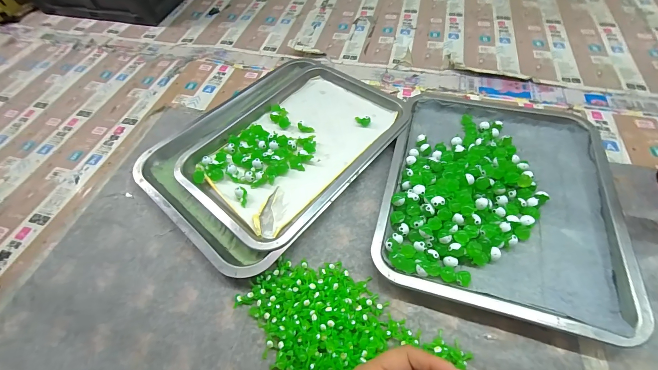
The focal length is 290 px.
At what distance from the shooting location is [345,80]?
0.50 meters

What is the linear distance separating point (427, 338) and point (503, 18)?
2.126 ft

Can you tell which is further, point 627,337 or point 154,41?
point 154,41

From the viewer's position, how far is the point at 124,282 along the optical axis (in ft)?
1.09

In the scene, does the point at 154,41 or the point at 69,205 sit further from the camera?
the point at 154,41

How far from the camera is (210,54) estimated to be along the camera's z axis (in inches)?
22.94

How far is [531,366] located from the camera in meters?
0.27

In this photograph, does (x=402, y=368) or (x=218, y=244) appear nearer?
(x=402, y=368)

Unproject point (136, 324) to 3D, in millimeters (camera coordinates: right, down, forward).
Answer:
(-202, 147, 306)

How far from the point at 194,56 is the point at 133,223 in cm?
37.3

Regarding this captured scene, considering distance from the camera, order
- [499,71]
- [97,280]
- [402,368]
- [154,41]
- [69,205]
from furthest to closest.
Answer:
[154,41] → [499,71] → [69,205] → [97,280] → [402,368]

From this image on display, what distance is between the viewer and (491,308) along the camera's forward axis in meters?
0.29

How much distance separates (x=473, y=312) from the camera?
295mm

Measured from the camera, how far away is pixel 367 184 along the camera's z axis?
0.39 m

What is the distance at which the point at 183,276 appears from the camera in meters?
0.34

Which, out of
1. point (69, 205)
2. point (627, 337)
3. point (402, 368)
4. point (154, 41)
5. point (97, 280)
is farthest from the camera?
point (154, 41)

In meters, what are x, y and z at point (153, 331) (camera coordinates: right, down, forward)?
(-0.183, 0.153, 0.302)

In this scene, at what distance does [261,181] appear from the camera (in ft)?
1.29

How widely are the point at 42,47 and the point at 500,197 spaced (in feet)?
3.08

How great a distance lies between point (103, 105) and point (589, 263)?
29.51 inches

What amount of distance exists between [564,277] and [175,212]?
1.467 ft

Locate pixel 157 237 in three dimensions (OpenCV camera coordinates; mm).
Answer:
(-216, 67, 365)

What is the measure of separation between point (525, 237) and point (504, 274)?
0.175ft
